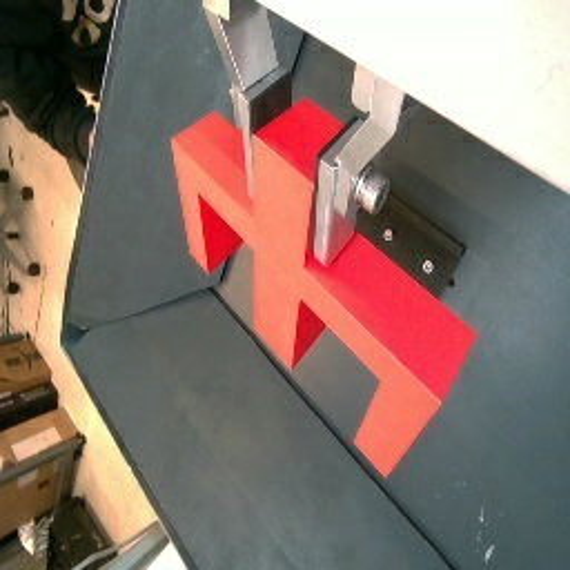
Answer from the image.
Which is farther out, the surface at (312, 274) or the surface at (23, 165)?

The surface at (23, 165).

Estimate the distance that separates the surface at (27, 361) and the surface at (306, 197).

112.0 in.

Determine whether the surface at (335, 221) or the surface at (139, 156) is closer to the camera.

The surface at (335, 221).

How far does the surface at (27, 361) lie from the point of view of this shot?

92.4 in.

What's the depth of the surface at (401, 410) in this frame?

5.3 in.

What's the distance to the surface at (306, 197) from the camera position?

4.8 in.

